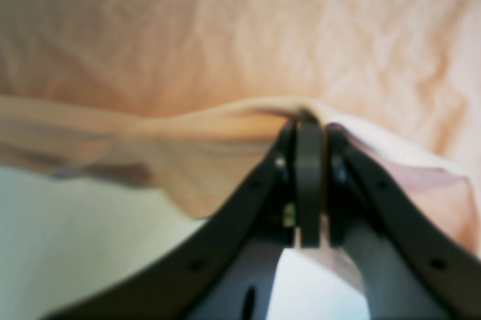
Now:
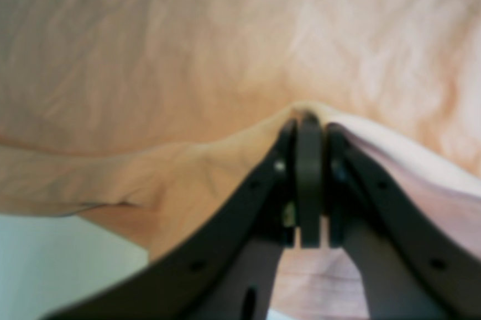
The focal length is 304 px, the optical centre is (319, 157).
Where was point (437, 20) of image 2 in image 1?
[433, 11]
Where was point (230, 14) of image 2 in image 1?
[269, 3]
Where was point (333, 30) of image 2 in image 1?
[353, 16]
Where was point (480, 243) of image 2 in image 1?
[461, 168]
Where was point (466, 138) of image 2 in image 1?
[453, 96]
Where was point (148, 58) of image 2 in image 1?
[199, 35]
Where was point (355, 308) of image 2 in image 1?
hidden
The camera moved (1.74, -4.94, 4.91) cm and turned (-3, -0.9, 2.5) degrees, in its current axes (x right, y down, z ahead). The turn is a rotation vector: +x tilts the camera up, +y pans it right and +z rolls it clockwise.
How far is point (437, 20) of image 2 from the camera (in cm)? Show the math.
In image 1: (433, 11)
Lens distortion: small
Without the rotation = (433, 11) rotated by (3, 0.9, -2.5) degrees = (435, -15)
Disparity in y = -15 - 20 = -35 px
Pixels from centre = -15 - 157 = -172 px
Depth = (focal length * move down - pixels from centre * move ahead) / disparity = (304 * (-4.94) - (-172) * 4.91) / (-35) = (-1501.76 - (-844.52)) / (-35) = -657.24 / (-35) = 18.8 cm
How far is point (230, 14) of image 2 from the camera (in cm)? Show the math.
In image 1: (269, 3)
Lens distortion: small
Without the rotation = (269, 3) rotated by (3, 0.9, -2.5) degrees = (265, -15)
Disparity in x = 265 - 230 = 35 px
Pixels from centre = 265 - 319 = -54 px
Depth = (focal length * move right - pixels from centre * move ahead) / disparity = (304 * 1.74 - (-54) * 4.91) / 35 = (528.96 - (-265.14)) / 35 = 794.1 / 35 = 22.7 cm
